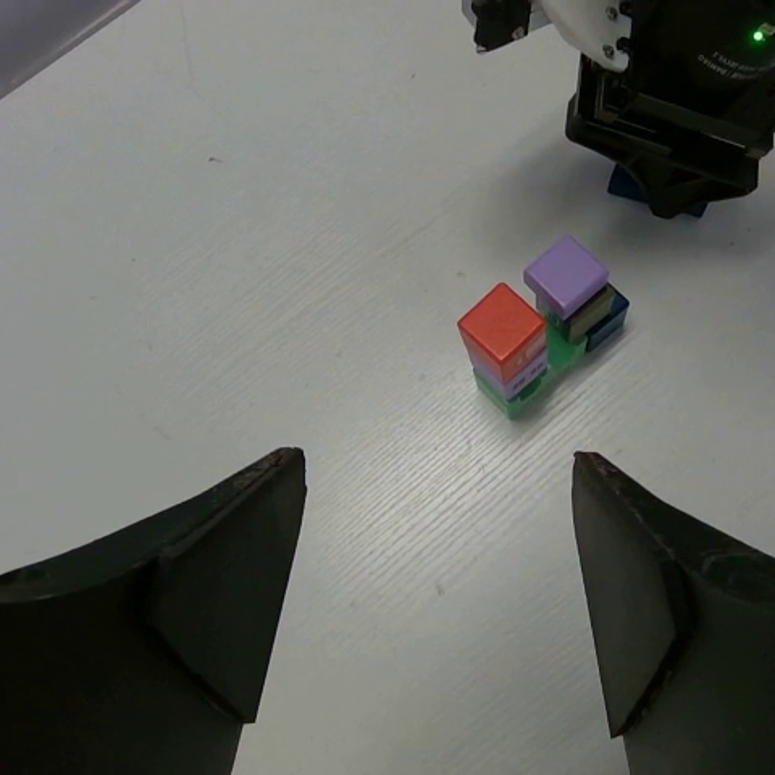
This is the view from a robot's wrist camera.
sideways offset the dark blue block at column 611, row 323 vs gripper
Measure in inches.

3.5 inches to the right

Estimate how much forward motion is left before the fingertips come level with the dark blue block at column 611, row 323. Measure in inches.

6.7 inches

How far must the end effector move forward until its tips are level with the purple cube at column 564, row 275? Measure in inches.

6.2 inches

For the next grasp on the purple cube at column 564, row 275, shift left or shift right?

Right

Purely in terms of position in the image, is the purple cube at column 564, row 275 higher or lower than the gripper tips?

Higher

